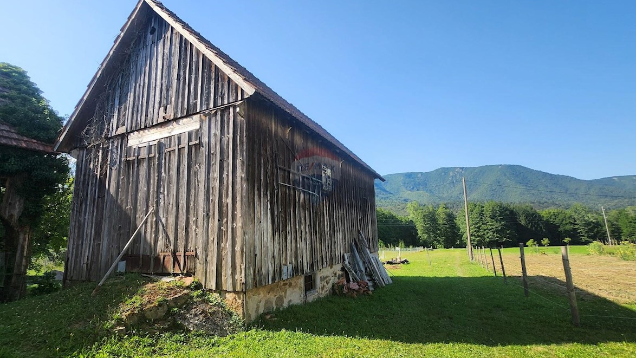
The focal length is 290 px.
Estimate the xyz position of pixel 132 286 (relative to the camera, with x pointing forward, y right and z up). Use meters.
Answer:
(6.92, -4.46, -2.58)

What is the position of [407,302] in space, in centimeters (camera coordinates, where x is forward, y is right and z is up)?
(1056, 324, -451)

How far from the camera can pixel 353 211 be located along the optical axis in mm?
14431

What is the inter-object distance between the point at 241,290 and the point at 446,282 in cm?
1259

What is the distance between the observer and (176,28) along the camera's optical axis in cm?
861

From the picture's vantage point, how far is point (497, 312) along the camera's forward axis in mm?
9257

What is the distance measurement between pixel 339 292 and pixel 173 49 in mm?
10305

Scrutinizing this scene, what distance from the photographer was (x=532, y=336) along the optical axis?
7.01 m

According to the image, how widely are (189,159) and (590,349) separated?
10.3 m

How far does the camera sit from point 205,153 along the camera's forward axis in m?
7.67

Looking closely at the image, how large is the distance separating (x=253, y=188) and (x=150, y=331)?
11.9 feet

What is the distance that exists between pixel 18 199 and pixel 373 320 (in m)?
12.8

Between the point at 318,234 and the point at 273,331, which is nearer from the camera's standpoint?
the point at 273,331

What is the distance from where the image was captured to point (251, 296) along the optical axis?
22.5 ft

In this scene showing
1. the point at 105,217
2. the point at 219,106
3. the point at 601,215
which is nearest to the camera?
the point at 219,106

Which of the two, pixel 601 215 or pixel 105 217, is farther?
pixel 601 215

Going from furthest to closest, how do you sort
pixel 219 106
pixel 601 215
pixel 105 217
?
pixel 601 215, pixel 105 217, pixel 219 106

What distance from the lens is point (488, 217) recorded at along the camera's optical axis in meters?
64.6

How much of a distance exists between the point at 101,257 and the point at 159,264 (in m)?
2.66

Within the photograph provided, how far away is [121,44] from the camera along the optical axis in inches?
383

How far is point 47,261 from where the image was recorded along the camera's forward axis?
26259mm

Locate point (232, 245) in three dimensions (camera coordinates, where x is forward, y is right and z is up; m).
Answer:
(6.82, -2.02, -1.58)

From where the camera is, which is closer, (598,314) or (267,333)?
(267,333)
